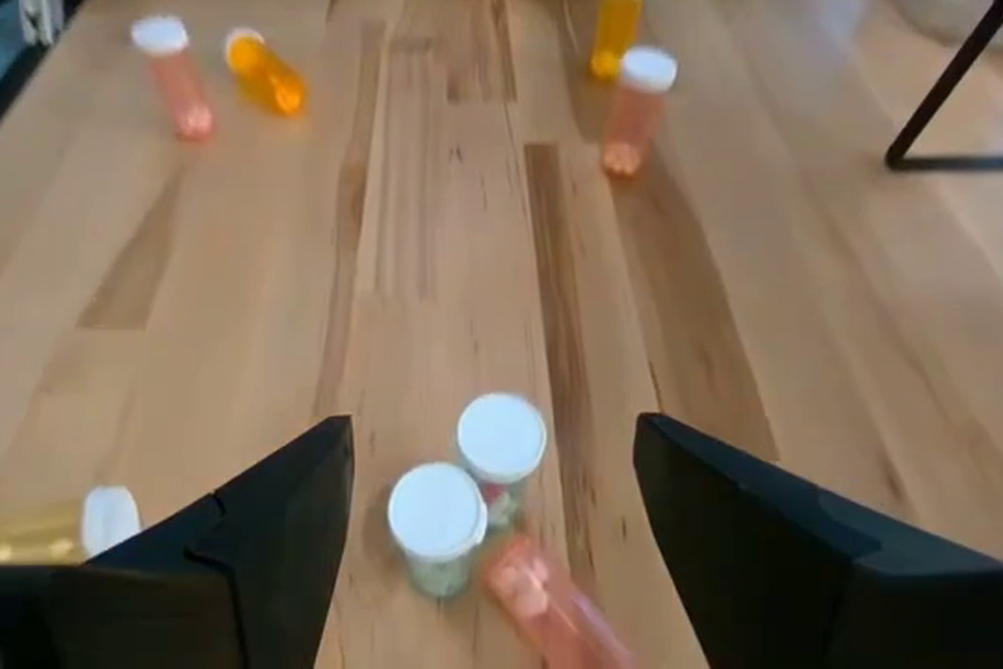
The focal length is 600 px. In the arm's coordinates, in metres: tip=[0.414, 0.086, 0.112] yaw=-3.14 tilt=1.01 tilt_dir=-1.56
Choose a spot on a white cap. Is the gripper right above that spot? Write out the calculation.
White cap: at (502, 428)
Going straight down, the gripper lands at: (484, 605)
Offset right in the picture ≈ 0.004 m
Offset up in the picture ≈ 0.034 m
Picture right, in the arm's axes = (cos(yaw), sin(yaw)) = (cos(-3.14), sin(-3.14)) = (-1.000, -0.002)
Picture up, in the arm's axes = (-sin(yaw), cos(yaw)) = (0.002, -1.000)
Move = offset right * picture right + offset up * picture up = 0.004 * (-1.000, -0.002) + 0.034 * (0.002, -1.000) = (-0.004, -0.034) m
New position = tip + move = (0.414, 0.086) + (-0.004, -0.034) = (0.410, 0.052) m
Length of the move = sqrt((-0.004)^2 + (-0.034)^2) = 0.034 m
Lined up (within 0.02 m)? 0.034 >= 0.02, so no
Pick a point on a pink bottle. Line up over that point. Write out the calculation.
Pink bottle: at (560, 621)
Going straight down, the gripper lands at: (484, 605)
Offset right in the picture ≈ 0.025 m
Offset up in the picture ≈ -0.006 m
Picture right, in the arm's axes = (cos(yaw), sin(yaw)) = (cos(-3.14), sin(-3.14)) = (-1.000, -0.002)
Picture up, in the arm's axes = (-sin(yaw), cos(yaw)) = (0.002, -1.000)
Move = offset right * picture right + offset up * picture up = 0.025 * (-1.000, -0.002) + (-0.006) * (0.002, -1.000) = (-0.025, 0.006) m
New position = tip + move = (0.414, 0.086) + (-0.025, 0.006) = (0.389, 0.092) m
Length of the move = sqrt((-0.025)^2 + 0.006^2) = 0.026 m
Already lined up (within 0.02 m)? 0.026 >= 0.02, so no
